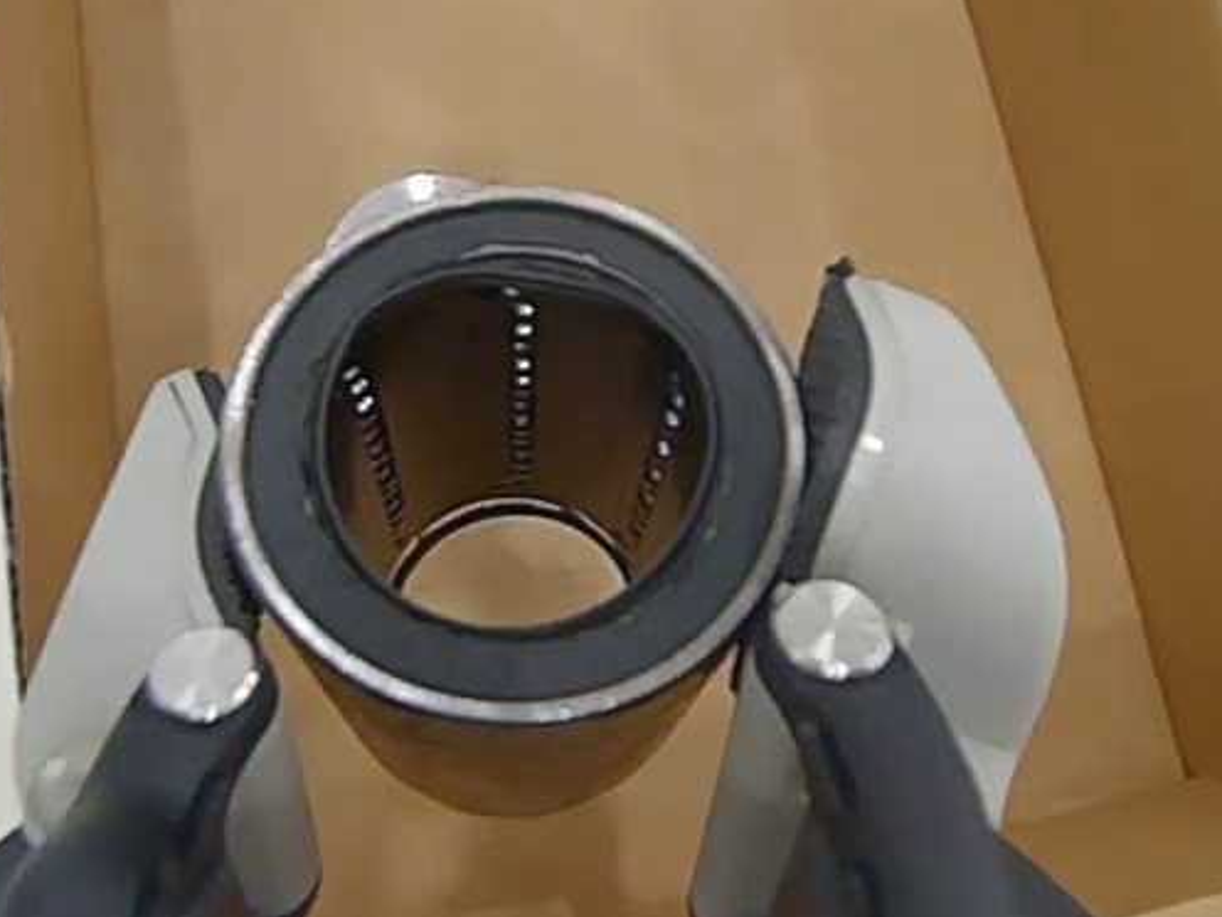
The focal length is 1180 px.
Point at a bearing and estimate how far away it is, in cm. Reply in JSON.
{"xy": [503, 679], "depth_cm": 9.6}
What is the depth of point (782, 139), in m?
0.26
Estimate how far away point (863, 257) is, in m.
0.25
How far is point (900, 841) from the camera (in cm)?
7.4
